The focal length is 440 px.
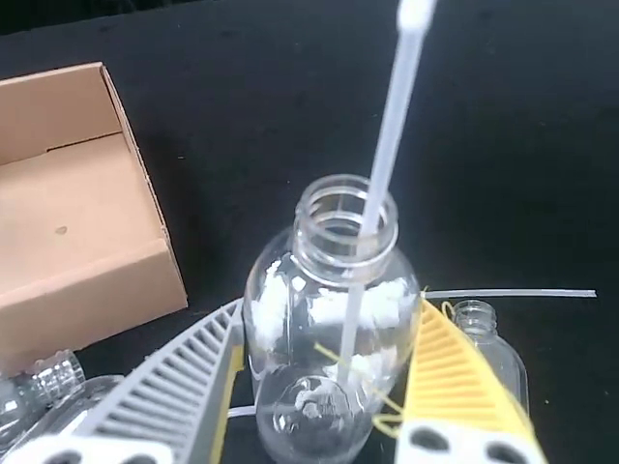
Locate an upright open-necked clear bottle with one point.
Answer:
(329,319)

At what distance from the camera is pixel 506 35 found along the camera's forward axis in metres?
0.415

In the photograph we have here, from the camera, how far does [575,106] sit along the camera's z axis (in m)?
0.351

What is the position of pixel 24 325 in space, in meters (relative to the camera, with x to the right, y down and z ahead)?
(-0.116, 0.042, 0.187)

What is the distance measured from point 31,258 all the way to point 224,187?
0.395 feet

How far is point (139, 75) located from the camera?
368 millimetres

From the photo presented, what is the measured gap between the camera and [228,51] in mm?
392

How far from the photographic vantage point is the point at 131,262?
0.186m

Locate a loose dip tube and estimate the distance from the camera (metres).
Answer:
(513, 291), 0.247 metres

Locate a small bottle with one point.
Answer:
(488, 333)

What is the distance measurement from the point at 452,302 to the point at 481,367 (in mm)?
158

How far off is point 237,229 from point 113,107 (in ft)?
0.377

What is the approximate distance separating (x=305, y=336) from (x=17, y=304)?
0.451 feet

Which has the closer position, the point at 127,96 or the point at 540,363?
the point at 540,363

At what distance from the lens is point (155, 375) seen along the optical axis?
0.091 metres

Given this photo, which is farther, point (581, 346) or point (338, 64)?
point (338, 64)

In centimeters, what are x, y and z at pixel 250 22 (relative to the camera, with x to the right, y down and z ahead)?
(-4.5, -19.4, 42.2)

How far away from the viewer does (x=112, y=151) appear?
303 mm

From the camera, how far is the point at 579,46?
1.330 ft

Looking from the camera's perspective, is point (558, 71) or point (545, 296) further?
point (558, 71)
